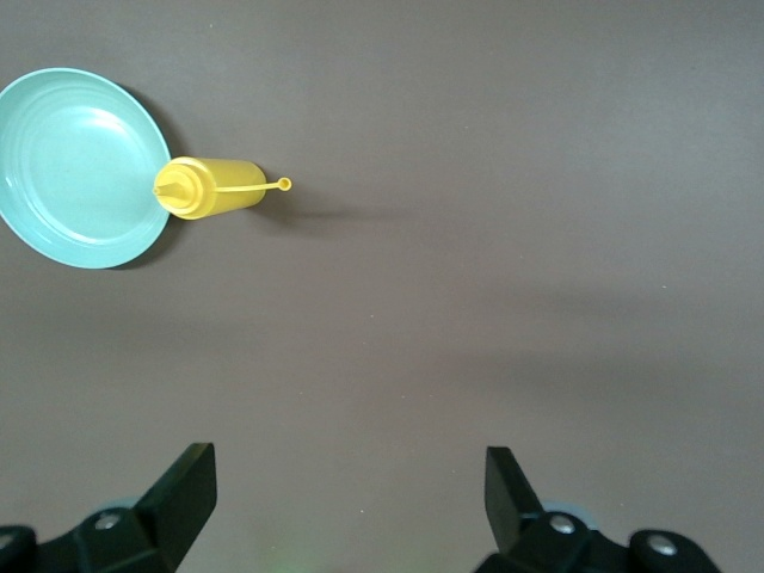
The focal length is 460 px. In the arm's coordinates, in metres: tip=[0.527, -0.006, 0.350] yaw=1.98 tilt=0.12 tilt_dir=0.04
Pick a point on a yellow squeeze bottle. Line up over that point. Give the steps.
Yellow squeeze bottle: pixel (195, 188)
Spot straight below the gripper: (385, 271)
Error right in the picture ≈ -0.139 m
Error up in the picture ≈ 0.093 m
Picture right, in the arm's axes = (cos(yaw), sin(yaw)) = (cos(1.98), sin(1.98)) = (-0.398, 0.917)
Picture up, in the arm's axes = (-sin(yaw), cos(yaw)) = (-0.917, -0.398)
Move = error right * picture right + error up * picture up = -0.139 * (-0.398, 0.917) + 0.093 * (-0.917, -0.398) = (-0.030, -0.164) m
Target = tip + move = (0.527, -0.006) + (-0.030, -0.164) = (0.497, -0.170) m
Distance to move = sqrt((-0.030)^2 + (-0.164)^2) = 0.167 m
Lined up before the move (within 0.02 m)? 0.167 >= 0.02, so no
